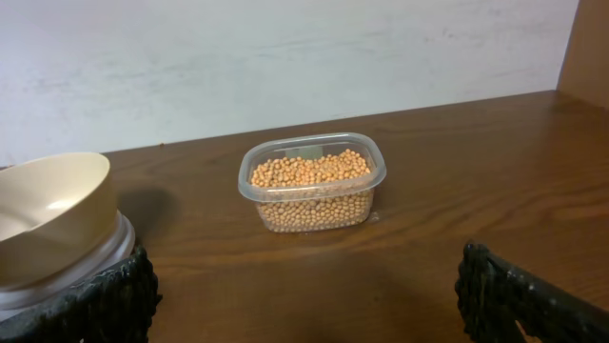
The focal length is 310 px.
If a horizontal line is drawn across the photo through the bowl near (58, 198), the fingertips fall below it.
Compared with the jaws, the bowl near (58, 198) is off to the left.
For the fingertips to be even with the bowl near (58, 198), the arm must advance 9.9 in.
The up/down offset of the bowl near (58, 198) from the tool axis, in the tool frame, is 4.6 in down.
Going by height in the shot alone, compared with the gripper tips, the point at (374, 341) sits lower.
